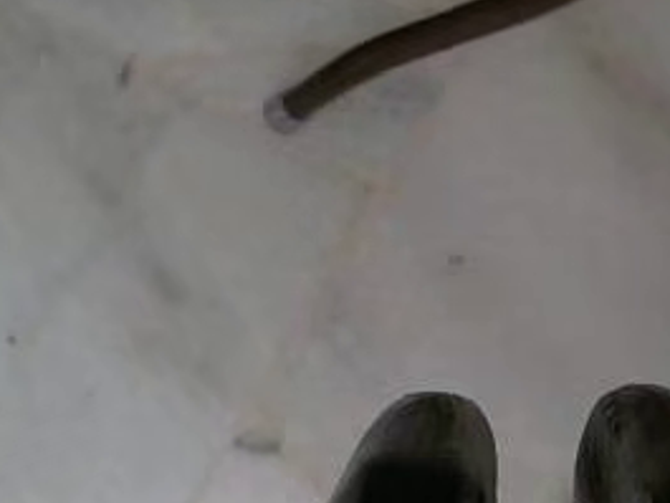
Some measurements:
### How much distance separates the camera from the spot at (135,329) (centimetres)?
73.5 centimeters.

### How much distance separates the camera from the spot at (615,120) (centimetres)?
68.2 centimeters.

### How much distance separates the camera from the spot at (469,226) (centimetres)?
69.3 centimeters.

### How much distance separates the camera from the spot at (643,185) (centimetres)?
67.0 centimeters.

### How much distance separates the camera from the spot at (618,453) (centimetres)?
8.2 centimeters.

### How much distance separates the camera from the spot at (170,97) (centimetres)?
76.8 centimeters.

### how far away is the spot at (292,443) from the camera in this shot
Answer in centimetres.
69.3 centimeters.

### If I drew a straight line from the spot at (643,185) to the spot at (615,120), how long would it be (centimetres)?
4.9 centimeters.

